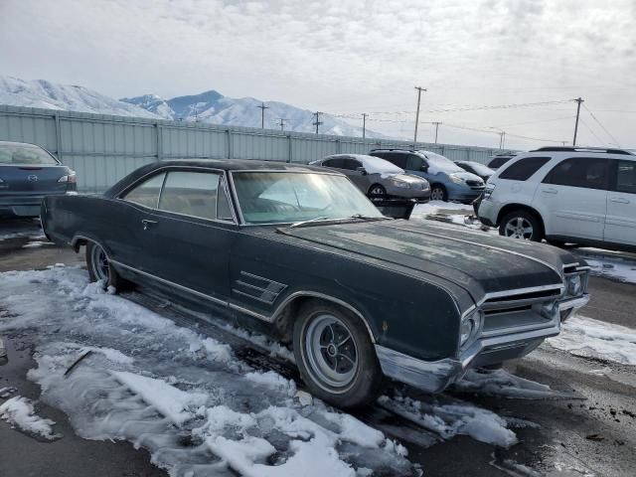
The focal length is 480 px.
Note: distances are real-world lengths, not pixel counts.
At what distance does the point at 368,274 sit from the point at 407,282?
25cm

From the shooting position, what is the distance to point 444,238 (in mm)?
3586

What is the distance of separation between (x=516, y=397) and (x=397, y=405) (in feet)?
2.82

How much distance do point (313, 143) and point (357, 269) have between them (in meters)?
17.9

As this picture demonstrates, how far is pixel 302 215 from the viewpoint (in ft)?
12.6

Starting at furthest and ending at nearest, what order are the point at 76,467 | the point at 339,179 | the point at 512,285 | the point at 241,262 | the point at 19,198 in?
the point at 19,198 → the point at 339,179 → the point at 241,262 → the point at 512,285 → the point at 76,467

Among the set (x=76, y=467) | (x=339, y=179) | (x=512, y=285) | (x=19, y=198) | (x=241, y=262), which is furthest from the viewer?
(x=19, y=198)

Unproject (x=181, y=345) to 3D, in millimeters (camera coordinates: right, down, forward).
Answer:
(-1067, 834, 3773)

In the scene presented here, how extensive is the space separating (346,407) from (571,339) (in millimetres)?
2549

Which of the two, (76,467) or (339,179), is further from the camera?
(339,179)

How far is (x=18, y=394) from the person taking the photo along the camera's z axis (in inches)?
119

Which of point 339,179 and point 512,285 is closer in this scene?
point 512,285

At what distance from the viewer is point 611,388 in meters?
3.44

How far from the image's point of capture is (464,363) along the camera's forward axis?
2445 mm

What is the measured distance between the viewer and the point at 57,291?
5.02m

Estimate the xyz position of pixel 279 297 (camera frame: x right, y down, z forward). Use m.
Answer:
(-0.25, 0.38, 3.12)

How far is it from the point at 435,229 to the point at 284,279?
5.04 ft

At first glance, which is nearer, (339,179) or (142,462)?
(142,462)

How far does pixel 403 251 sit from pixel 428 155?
567 inches

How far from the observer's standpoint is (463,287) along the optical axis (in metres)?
2.55

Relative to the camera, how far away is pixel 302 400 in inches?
120

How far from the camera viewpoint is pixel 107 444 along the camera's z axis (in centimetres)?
255

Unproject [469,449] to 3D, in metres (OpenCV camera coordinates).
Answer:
(0.82, 1.14, 2.62)
